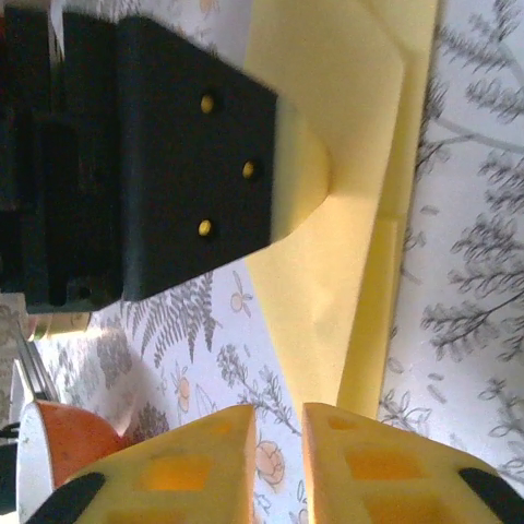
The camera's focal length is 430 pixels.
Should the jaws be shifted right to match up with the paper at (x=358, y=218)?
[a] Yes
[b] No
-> a
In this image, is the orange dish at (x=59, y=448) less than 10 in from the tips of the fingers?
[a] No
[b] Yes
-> b
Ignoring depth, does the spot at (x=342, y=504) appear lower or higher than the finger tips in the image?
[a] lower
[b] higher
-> a
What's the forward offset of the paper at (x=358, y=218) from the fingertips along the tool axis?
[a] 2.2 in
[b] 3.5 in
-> a
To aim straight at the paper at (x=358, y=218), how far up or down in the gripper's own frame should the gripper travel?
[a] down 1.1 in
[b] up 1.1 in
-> b
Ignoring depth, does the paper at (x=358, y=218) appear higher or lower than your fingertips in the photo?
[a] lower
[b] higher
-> b
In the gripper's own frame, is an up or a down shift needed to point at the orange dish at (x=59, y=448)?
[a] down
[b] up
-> a
